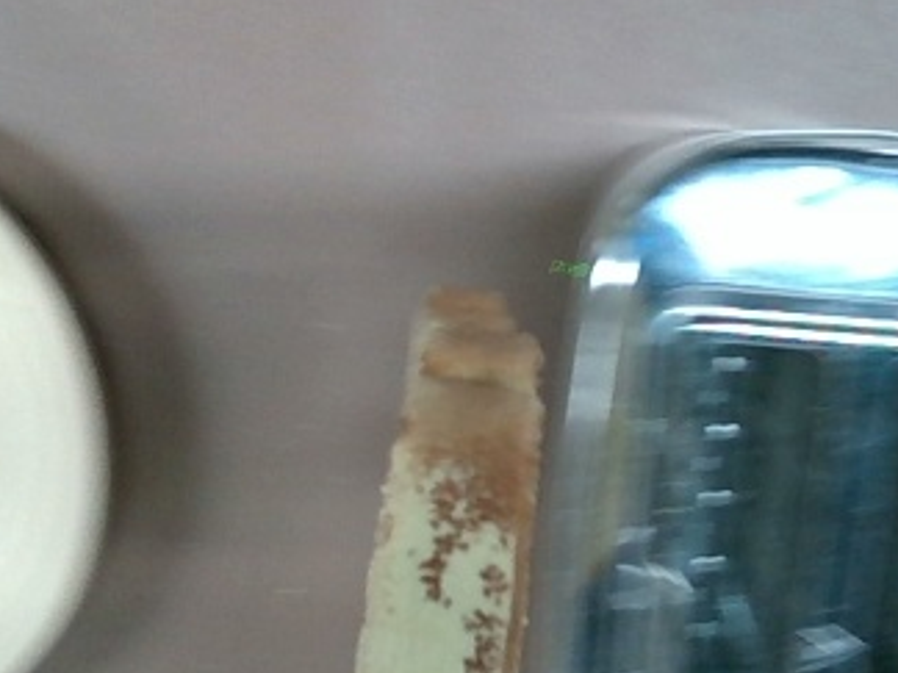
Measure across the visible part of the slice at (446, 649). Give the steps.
Actual span ≈ 1.8 cm
Endpoints: (362, 637), (516, 660)
Span in the image = √((516 − 362)² + (660 − 637)²) = 156 px
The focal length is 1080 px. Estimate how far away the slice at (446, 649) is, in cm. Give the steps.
Depth = focal length × actual span ÷ span in the image = 1080 × 1.8 ÷ 156 = 12.5 cm
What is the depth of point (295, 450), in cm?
49.0
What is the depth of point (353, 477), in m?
0.491
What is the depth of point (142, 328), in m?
0.485
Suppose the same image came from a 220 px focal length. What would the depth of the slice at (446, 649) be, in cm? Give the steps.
Depth = focal length × actual span ÷ span in the image = 220 × 1.8 ÷ 156 = 2.5 cm
